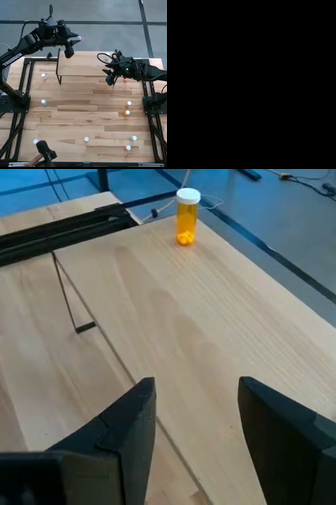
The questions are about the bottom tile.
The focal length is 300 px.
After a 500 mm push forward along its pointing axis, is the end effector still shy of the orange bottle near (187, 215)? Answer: no
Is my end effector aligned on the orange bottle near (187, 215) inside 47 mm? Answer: no
